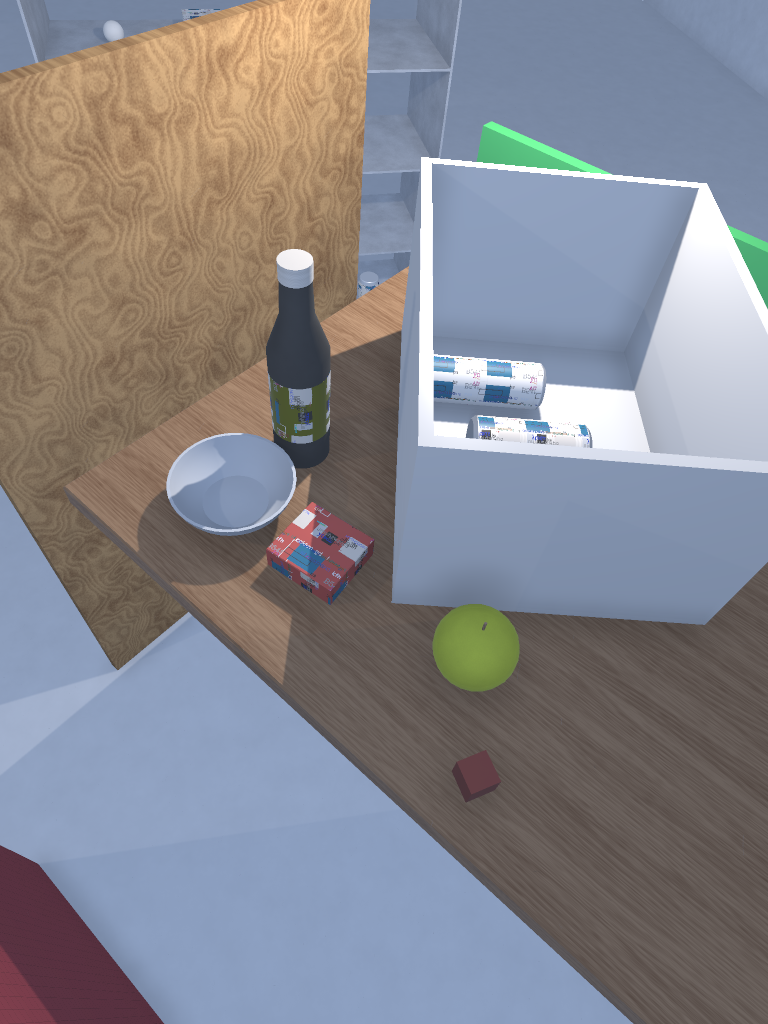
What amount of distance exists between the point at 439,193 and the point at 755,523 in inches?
18.05

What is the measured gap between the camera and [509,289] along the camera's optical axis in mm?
801

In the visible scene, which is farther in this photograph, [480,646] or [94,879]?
[94,879]

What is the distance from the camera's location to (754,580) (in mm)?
674

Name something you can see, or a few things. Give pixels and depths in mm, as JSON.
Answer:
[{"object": "can", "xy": [488, 382], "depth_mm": 750}, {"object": "bowl", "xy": [231, 483], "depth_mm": 694}]

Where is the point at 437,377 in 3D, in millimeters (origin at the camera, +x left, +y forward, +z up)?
(-60, 748, 150)

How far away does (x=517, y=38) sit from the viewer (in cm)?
356.8

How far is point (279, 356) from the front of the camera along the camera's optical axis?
604 millimetres

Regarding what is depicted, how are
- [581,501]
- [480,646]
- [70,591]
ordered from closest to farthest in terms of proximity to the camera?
1. [581,501]
2. [480,646]
3. [70,591]

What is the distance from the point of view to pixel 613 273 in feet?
2.552

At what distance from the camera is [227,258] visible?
3.130 ft

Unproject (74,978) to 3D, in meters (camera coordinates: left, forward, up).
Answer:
(0.373, 0.809, -0.563)

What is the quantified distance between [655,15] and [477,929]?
4.804 metres

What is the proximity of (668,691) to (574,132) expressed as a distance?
3.044 metres

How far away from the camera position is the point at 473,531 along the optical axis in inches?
20.90

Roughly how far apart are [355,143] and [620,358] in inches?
20.84

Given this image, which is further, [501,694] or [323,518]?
[323,518]

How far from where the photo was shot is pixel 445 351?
84.4 centimetres
